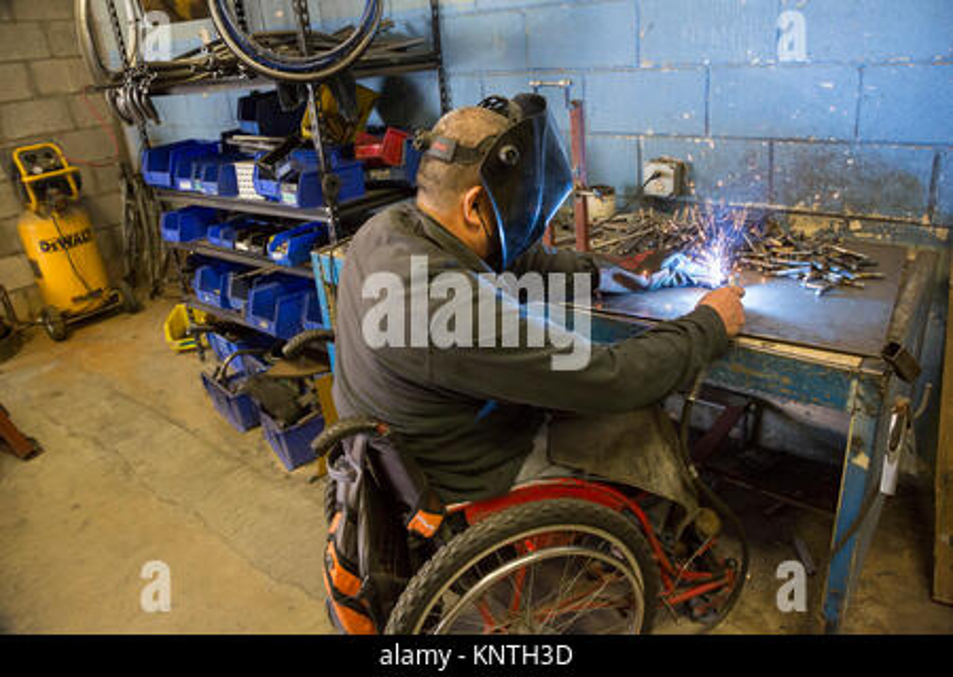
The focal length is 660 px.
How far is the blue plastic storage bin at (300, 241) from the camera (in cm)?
293.8
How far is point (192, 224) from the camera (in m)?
3.62
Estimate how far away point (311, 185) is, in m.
2.69
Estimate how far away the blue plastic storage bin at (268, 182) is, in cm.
285.2
